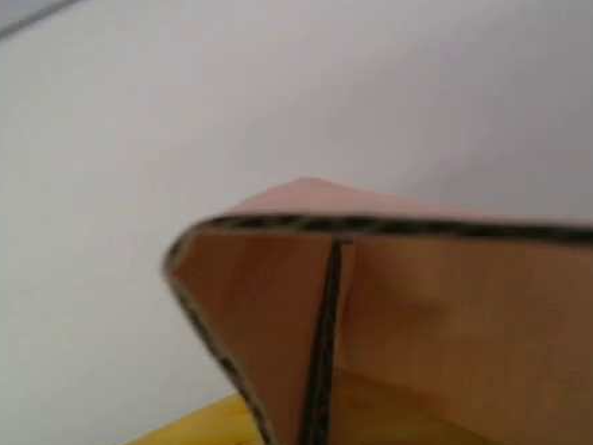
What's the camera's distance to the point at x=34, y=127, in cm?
36 cm

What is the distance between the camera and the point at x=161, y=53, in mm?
350 mm

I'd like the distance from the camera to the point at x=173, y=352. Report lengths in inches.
9 in

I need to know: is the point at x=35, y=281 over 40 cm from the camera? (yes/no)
no

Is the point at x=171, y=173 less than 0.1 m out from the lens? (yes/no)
no

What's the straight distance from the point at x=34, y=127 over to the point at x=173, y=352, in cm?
21 cm

